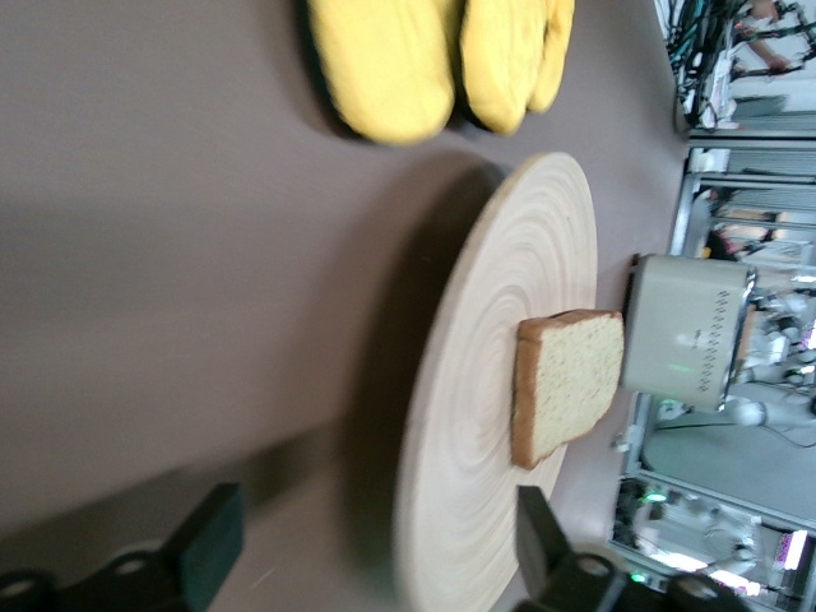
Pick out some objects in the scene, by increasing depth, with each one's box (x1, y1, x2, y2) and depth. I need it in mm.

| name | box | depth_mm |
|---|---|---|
| yellow oven mitt | [310, 0, 458, 144] | 179 |
| yellow oven mitt | [460, 0, 547, 135] | 205 |
| yellow oven mitt | [528, 0, 575, 112] | 286 |
| round wooden plate | [395, 153, 597, 612] | 303 |
| bread slice | [511, 310, 623, 469] | 353 |

